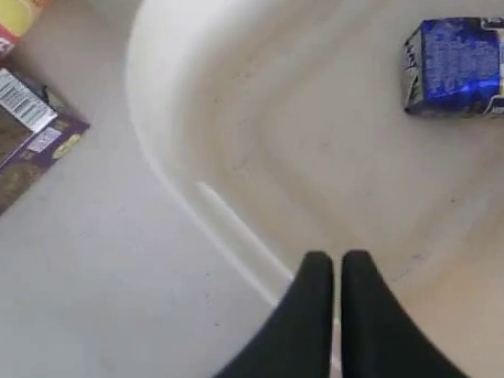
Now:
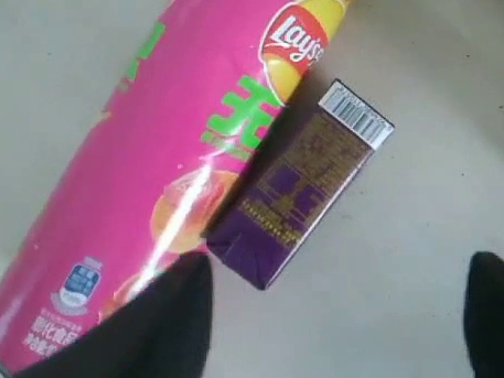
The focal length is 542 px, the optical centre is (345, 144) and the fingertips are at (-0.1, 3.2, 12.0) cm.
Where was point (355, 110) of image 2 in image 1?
[18, 95]
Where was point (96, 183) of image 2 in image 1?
out of view
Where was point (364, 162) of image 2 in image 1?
[26, 143]
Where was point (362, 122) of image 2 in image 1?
[23, 107]
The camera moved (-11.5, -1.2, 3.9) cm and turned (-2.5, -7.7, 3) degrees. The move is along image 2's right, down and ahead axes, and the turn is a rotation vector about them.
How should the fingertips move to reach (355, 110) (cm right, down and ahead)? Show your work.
Match in image 1: (18, 95)
Lens distortion: small
With the camera's turn undone = (18, 95) rotated by (2.5, 7.7, -3) degrees = (107, 89)
Parallax in x = 107 - 355 = -248 px
Pixels from centre = 107 - 345 = -238 px
Depth = (focal length × move right - pixels from centre × move ahead) / parallax = (542 × (-11.5) - (-238) × 3.9) / (-248) = (-6233 - (-928.2)) / (-248) = -5304.8 / (-248) = 21.4 cm
Right of the camera = (x - centre x) × depth / focal length = (355 - 345) × 21.4 / 542 = 0.4 cm
Down from the camera = (y - centre y) × depth / focal length = (110 - 144) × 21.4 / 542 = -1.3 cm
From the fingertips = (right, down, depth) - fingertips = (0.4, -1.3, 21.4) - (-0.1, 3.2, 12.0) = (0.5, -4.5, 9.4) cm
Between the fingers? no
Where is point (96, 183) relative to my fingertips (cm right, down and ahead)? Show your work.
Match in image 1: out of view, so can't triangulate
Depth ≈ 19.9 cm
Right of the camera = (x - centre x) × depth / focal length = (96 - 345) × 19.9 / 542 = -9.1 cm
Down from the camera = (y - centre y) × depth / focal length = (183 - 144) × 19.9 / 542 = 1.4 cm
From the fingertips = (right, down, depth) - fingertips = (-9.1, 1.4, 19.9) - (-0.1, 3.2, 12.0) = (-9.0, -1.8, 7.9) cm
Between the fingers? no
